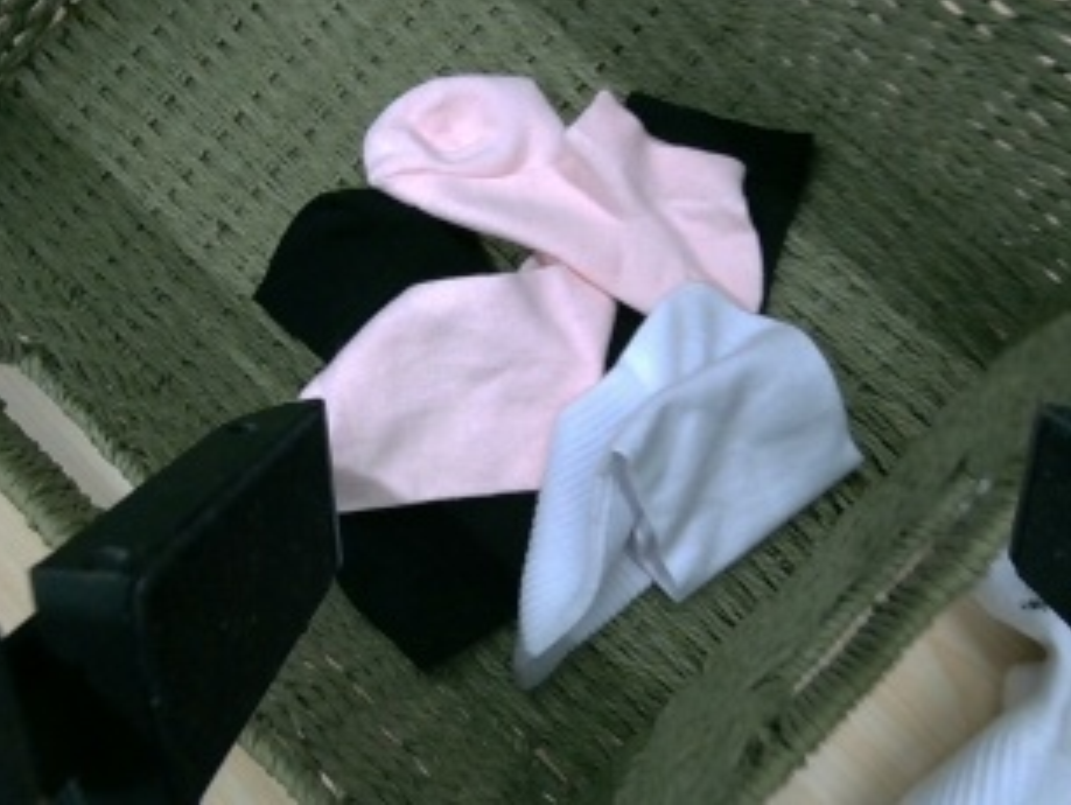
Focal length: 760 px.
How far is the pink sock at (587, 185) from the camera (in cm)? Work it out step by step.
True size ≈ 15.2 cm
Edge pixels: (399, 98), (761, 266)
Size in pixels = √((761 - 399)² + (266 - 98)²) = 399 px
Distance = focal length · true size / size in pixels = 760 · 15.2 / 399 = 29.0 cm
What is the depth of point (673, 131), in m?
0.281
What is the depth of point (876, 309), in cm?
28.1
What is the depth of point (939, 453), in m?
0.242
